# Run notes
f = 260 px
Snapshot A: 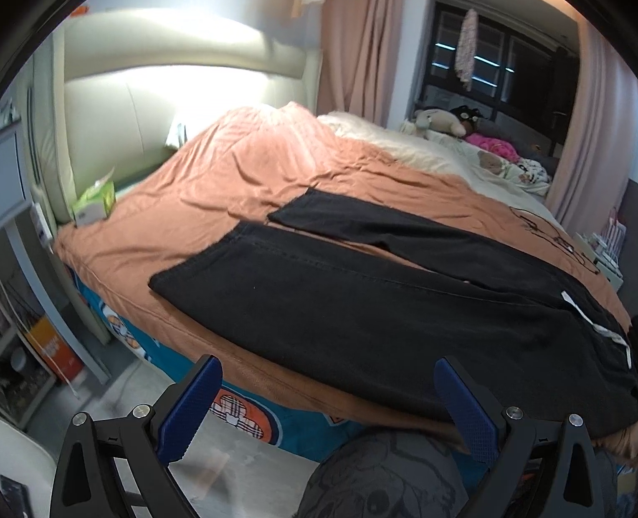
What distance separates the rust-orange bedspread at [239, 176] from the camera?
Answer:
68.0 cm.
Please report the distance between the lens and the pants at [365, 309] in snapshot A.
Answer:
30.1 cm.
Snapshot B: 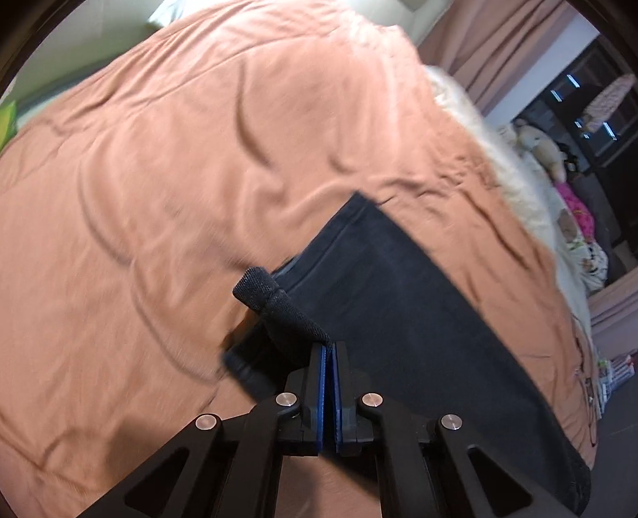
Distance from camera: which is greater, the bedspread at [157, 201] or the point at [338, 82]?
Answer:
The point at [338, 82].
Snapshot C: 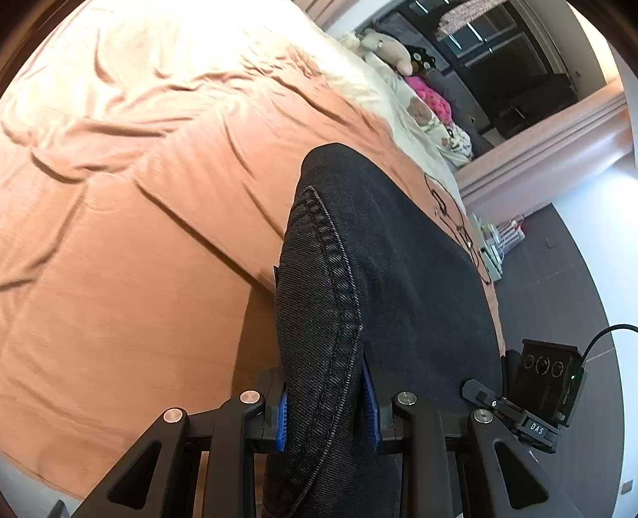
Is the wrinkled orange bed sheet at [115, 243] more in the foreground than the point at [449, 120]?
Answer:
Yep.
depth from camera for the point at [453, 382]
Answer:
17.2 cm.
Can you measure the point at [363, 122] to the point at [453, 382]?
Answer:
78.1 cm.
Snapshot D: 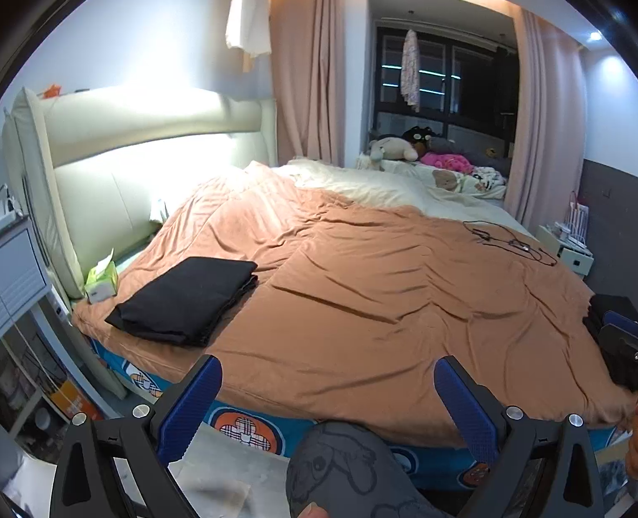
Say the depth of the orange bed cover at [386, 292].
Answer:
61.6 cm.
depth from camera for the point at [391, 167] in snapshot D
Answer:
184.9 cm.
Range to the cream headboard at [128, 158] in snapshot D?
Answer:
71.1 cm.
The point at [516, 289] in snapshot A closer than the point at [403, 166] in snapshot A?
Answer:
Yep.
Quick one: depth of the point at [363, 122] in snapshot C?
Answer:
73.5 cm.
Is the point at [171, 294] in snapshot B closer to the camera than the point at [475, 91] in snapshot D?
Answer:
Yep.
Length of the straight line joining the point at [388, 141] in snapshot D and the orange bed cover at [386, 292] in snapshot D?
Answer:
163.6 cm.
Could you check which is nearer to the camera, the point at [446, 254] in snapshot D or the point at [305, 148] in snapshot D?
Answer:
The point at [446, 254] in snapshot D.
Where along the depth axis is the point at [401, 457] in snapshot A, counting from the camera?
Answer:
16.2 cm.
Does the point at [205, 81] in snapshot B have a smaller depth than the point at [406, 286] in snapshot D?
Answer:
Yep.
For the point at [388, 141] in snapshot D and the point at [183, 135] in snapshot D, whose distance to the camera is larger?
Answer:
The point at [388, 141] in snapshot D.
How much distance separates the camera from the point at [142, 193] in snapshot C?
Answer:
22.3 cm.
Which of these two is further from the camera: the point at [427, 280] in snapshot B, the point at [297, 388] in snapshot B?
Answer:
The point at [427, 280] in snapshot B.
